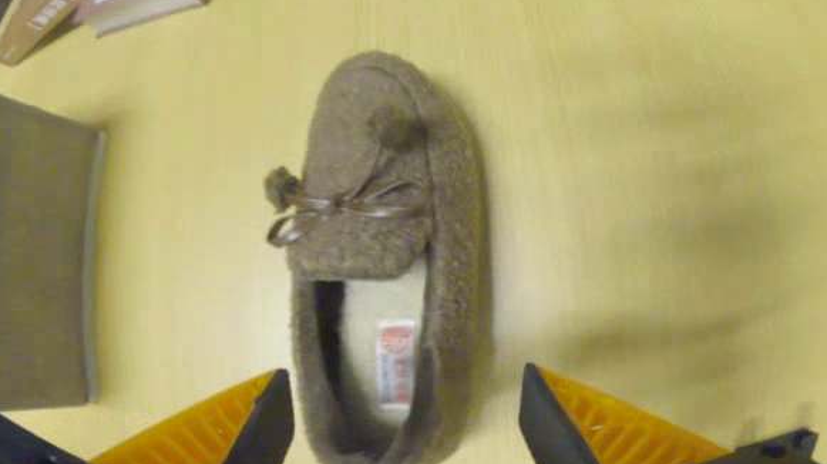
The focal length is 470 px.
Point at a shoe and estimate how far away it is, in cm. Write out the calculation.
Position in the image: (376, 229)
Endpoints: (289, 268), (478, 268)
Apparent span = 478 - 289 = 189 px
True span: about 8.2 cm
Distance from the camera = focal length * true span / apparent span = 470 * 8.2 / 189 = 20.4 cm
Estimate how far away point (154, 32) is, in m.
0.37
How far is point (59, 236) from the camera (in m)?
0.30
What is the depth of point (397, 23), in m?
0.30
